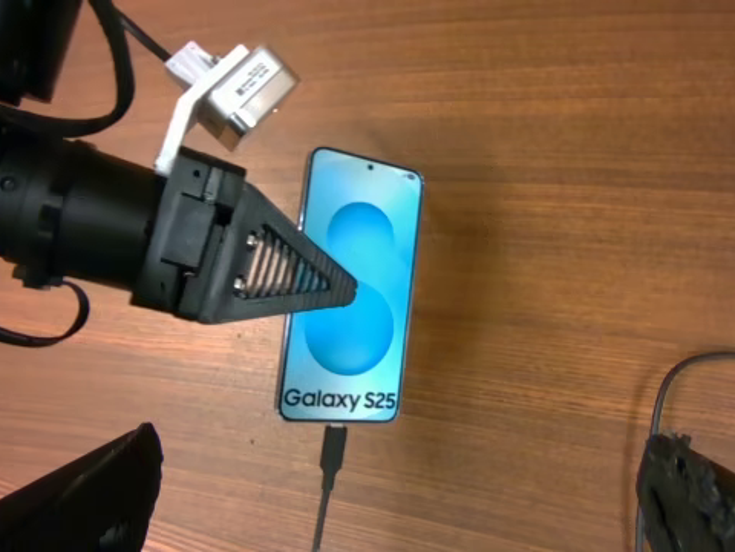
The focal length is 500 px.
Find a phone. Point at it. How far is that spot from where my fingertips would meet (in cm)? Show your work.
Where the fingertips would meet: pixel (399, 457), depth ~ 9.5 cm
Phone: pixel (342, 358), depth ~ 25.9 cm
Forward = object depth - fingertip depth = 25.9 - 9.5 = 16.4 cm
Right of the fingertips ~ -3.0 cm
Down from the fingertips ~ 0.8 cm
Distance = sqrt(forward**2 + right**2 + down**2) = sqrt(16.4**2 + (-3.0)**2 + 0.8**2) = 16.7 cm
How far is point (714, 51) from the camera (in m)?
0.338
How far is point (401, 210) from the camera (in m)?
0.268
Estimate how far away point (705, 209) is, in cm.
31.8
